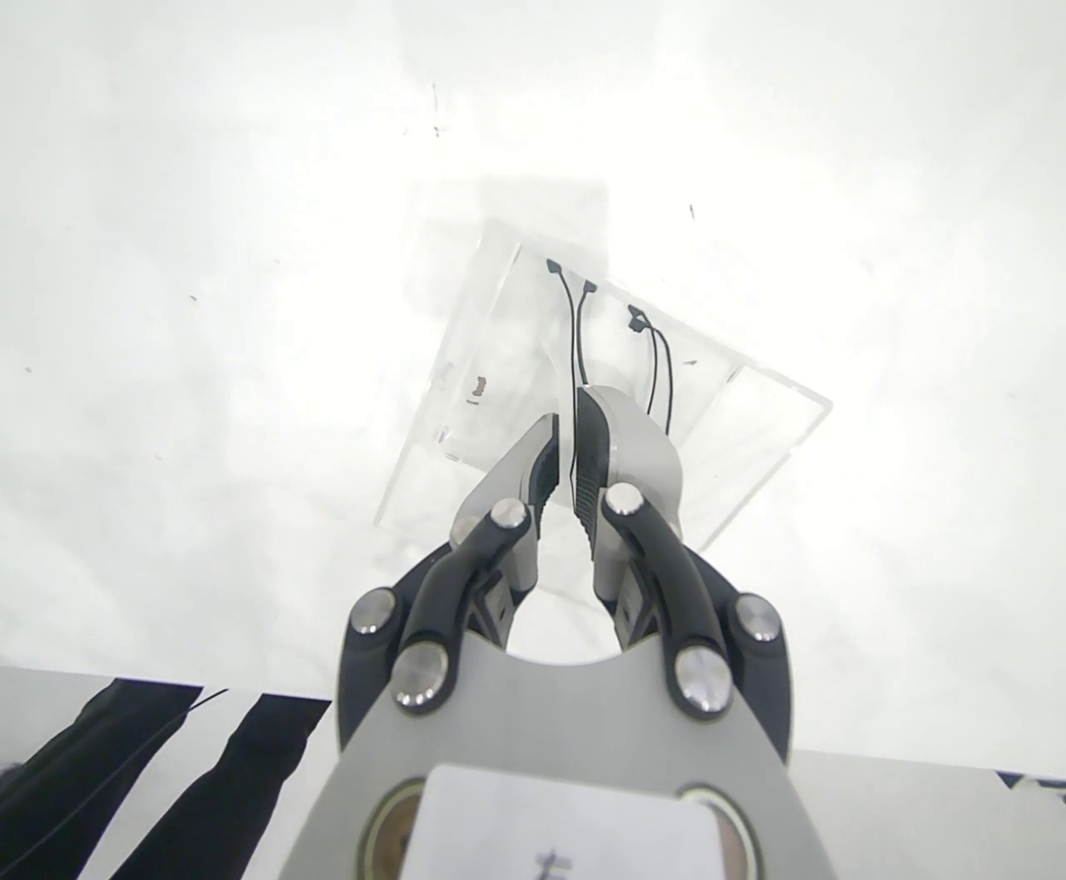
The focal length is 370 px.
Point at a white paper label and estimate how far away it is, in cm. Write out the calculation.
Position in the image: (566, 833)
Edges: (415, 822), (719, 822)
Span in the image = 719 - 415 = 304 px
Real span ~ 3.6 cm
Depth = focal length * real span / span in the image = 370 * 3.6 / 304 = 4.4 cm
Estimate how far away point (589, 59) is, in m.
0.098
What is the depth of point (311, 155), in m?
0.108
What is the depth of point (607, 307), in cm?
12.3
